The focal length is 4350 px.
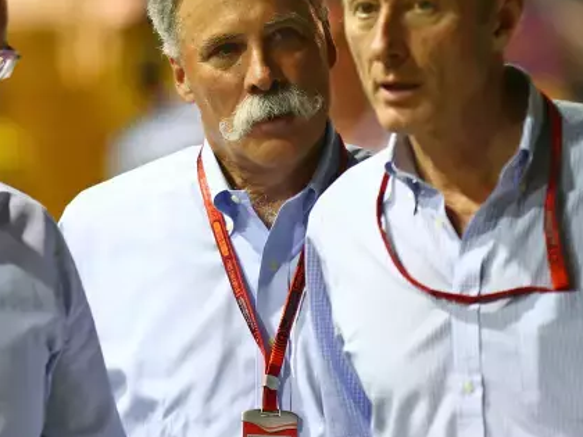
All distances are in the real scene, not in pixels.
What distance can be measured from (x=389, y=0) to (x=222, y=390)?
4.43ft

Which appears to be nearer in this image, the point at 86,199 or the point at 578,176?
the point at 578,176

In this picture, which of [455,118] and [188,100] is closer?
[455,118]

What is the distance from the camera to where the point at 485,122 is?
5340mm

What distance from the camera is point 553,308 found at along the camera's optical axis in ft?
16.7

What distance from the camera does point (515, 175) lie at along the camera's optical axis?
5234mm

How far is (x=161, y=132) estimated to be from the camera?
648 inches

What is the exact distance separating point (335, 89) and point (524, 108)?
13.7 ft

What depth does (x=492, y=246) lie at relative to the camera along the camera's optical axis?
5.20m

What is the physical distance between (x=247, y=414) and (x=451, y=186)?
0.94m

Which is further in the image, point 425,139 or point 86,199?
point 86,199

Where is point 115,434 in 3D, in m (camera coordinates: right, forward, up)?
(-0.22, 5.34, -0.27)

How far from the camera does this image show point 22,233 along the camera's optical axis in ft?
17.0

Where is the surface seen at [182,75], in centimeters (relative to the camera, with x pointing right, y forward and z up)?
(-16, 639, 21)

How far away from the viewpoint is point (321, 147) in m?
6.42

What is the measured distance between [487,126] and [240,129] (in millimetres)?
836

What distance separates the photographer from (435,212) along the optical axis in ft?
17.5

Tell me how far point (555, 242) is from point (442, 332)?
196 mm

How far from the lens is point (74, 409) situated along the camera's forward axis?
524 cm

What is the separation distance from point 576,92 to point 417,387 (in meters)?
13.0

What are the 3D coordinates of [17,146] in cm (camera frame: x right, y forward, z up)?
(-126, 1989, 33)
